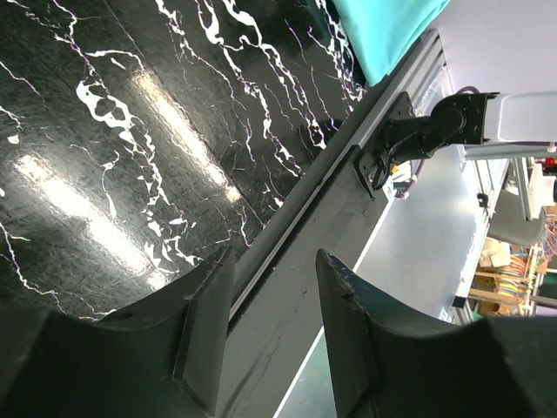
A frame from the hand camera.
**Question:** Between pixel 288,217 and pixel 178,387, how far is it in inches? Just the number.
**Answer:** 12.9

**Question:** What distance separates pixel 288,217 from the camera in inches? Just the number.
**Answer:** 15.6

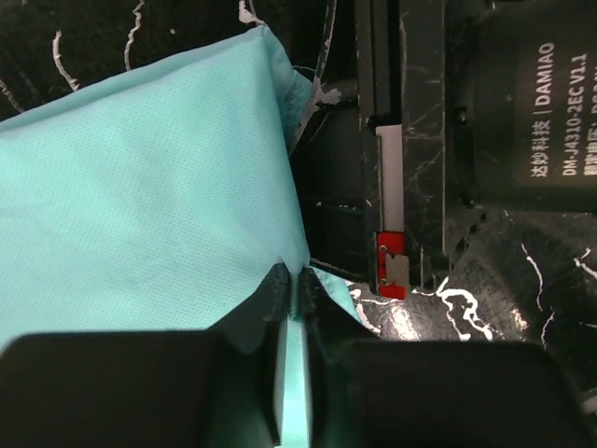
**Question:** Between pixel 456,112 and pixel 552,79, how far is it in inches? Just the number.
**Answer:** 0.8

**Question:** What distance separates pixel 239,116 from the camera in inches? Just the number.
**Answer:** 5.5

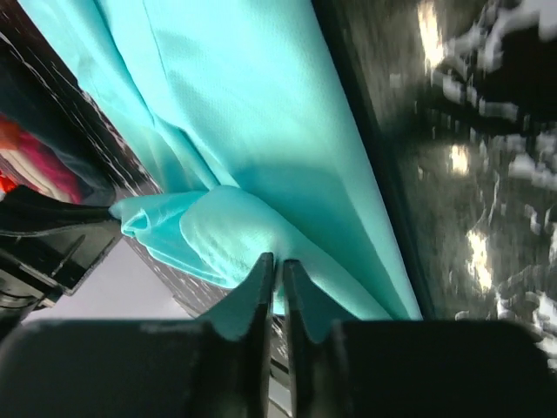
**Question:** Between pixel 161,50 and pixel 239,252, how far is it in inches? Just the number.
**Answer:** 4.2

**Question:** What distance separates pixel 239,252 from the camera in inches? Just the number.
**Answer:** 7.0

